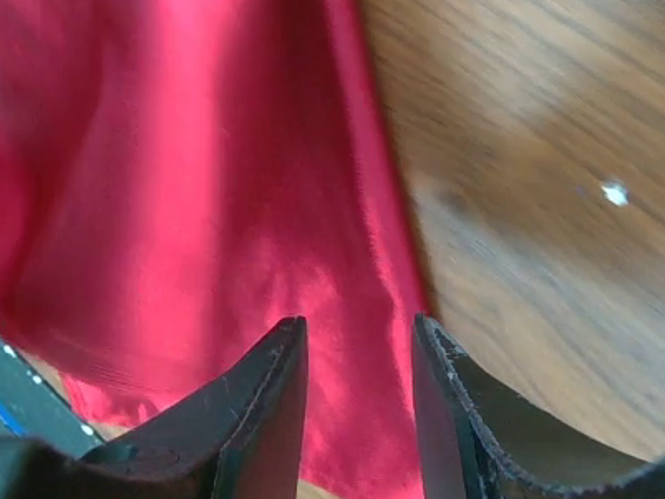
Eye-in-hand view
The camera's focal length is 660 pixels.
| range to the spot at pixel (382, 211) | 7.7 inches |
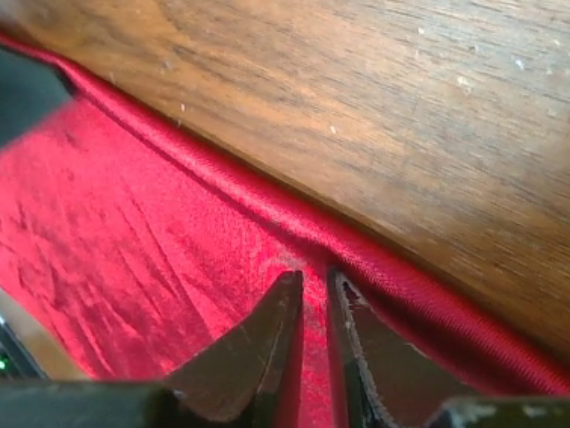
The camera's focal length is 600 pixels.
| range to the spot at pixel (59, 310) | 15.5 inches |
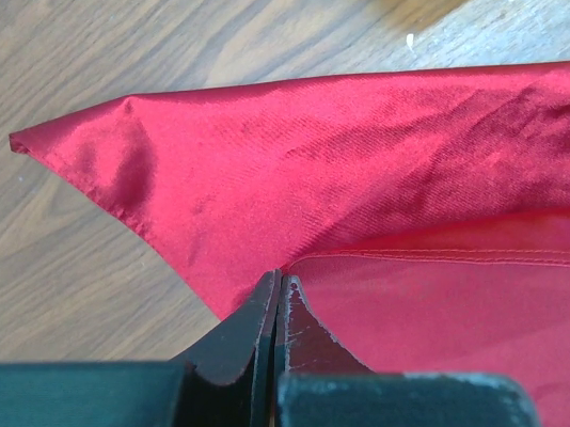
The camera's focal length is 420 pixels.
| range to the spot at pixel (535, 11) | 8.1 inches |
